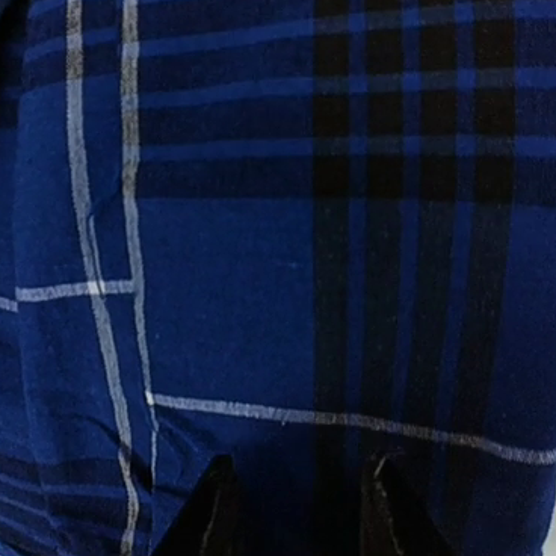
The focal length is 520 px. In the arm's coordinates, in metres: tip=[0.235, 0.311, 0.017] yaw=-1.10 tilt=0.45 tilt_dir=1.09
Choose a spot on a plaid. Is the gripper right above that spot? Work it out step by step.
Plaid: at (213, 153)
Where the gripper would land: (299, 472)
Error right in the image ≈ -0.014 m
Error up in the image ≈ 0.063 m
Image right, in the arm's axes = (cos(yaw), sin(yaw)) = (cos(-1.10), sin(-1.10)) = (0.454, -0.891)
Image up, in the arm's axes = (-sin(yaw), cos(yaw)) = (0.891, 0.454)
Move = error right · image right + error up · image up = -0.014 · (0.454, -0.891) + 0.063 · (0.891, 0.454) = (0.050, 0.041) m
New position = tip + move = (0.235, 0.311) + (0.050, 0.041) = (0.285, 0.352) m
Distance to move = √(0.050² + 0.041²) = 0.065 m
Lined up (within 0.02 m)? 0.065 ≥ 0.02, so no
